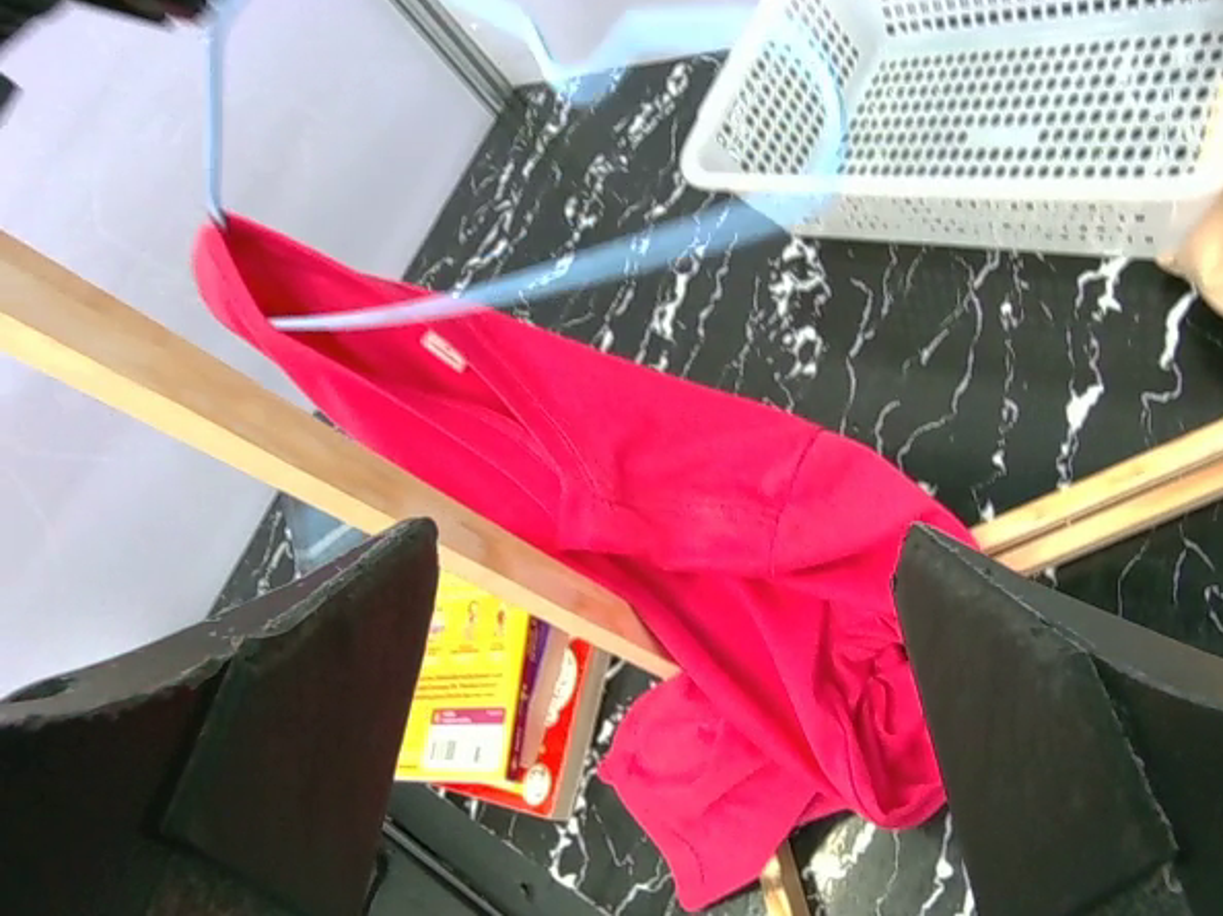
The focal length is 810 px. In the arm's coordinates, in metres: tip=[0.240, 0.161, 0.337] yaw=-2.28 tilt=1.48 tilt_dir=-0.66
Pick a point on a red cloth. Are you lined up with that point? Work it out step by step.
Red cloth: pixel (748, 525)
Spot straight below the gripper: (1007, 797)
Offset right in the picture ≈ -0.080 m
Offset up in the picture ≈ 0.122 m
Picture right, in the arm's axes = (cos(yaw), sin(yaw)) = (cos(-2.28), sin(-2.28)) = (-0.651, -0.759)
Picture up, in the arm's axes = (-sin(yaw), cos(yaw)) = (0.759, -0.651)
Move = offset right * picture right + offset up * picture up = -0.080 * (-0.651, -0.759) + 0.122 * (0.759, -0.651) = (0.145, -0.019) m
Target = tip + move = (0.240, 0.161) + (0.145, -0.019) = (0.385, 0.142) m
Length of the move = sqrt(0.145^2 + (-0.019)^2) = 0.146 m
Lined up (within 0.02 m)? 0.146 >= 0.02, so no
